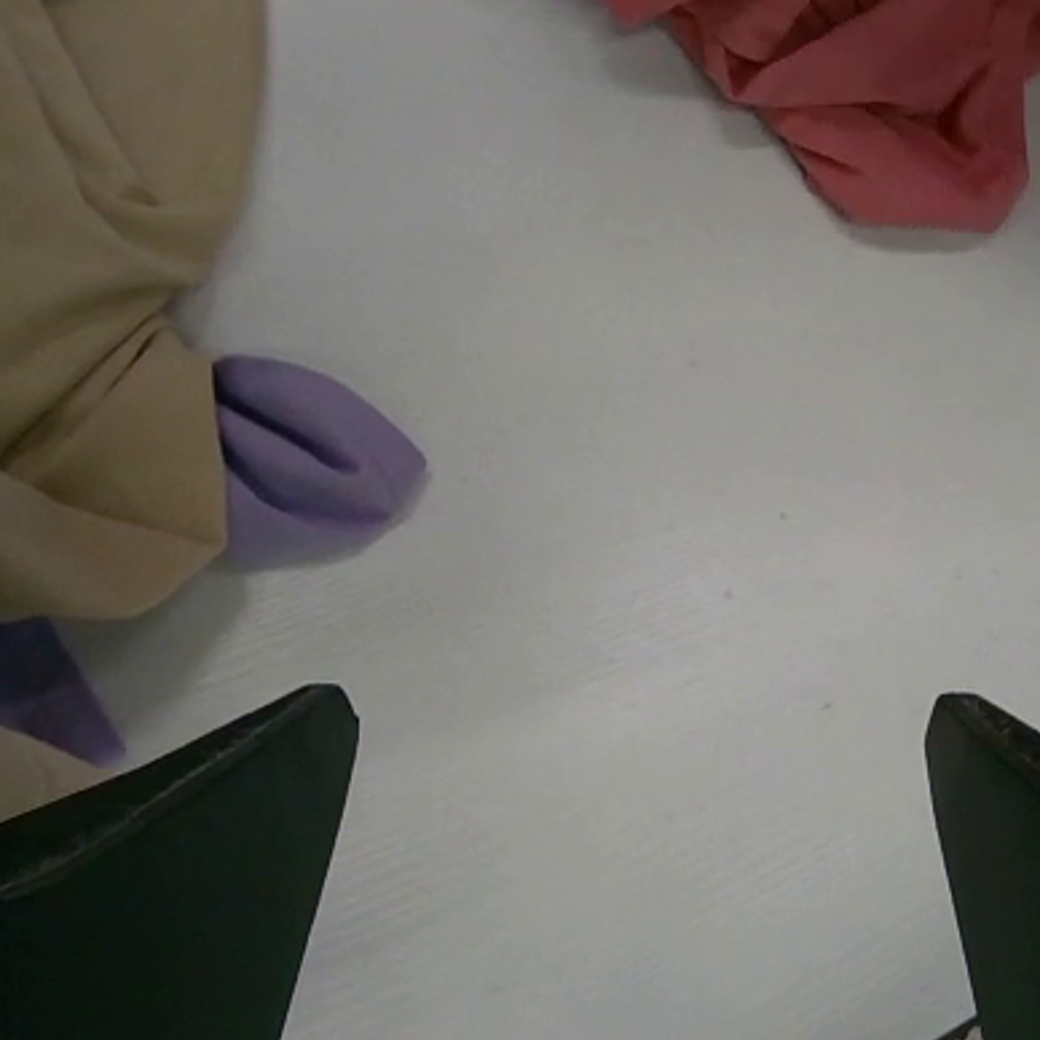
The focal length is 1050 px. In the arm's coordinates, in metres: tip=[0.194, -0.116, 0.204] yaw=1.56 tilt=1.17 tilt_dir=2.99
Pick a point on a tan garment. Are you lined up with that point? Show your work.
Tan garment: pixel (44, 95)
Going straight down, the gripper lands at: (454, 800)
Offset right in the picture ~ -0.137 m
Offset up in the picture ~ 0.198 m
Picture right, in the arm's axes = (cos(yaw), sin(yaw)) = (cos(1.56), sin(1.56)) = (0.011, 1.000)
Picture up, in the arm's axes = (-sin(yaw), cos(yaw)) = (-1.000, 0.011)
Move = offset right * picture right + offset up * picture up = -0.137 * (0.011, 1.000) + 0.198 * (-1.000, 0.011) = (-0.200, -0.135) m
Target = tip + move = (0.194, -0.116) + (-0.200, -0.135) = (-0.006, -0.251) m
Length of the move = sqrt((-0.200)**2 + (-0.135)**2) = 0.241 m
Lined up (within 0.02 m)? 0.241 >= 0.02, so no
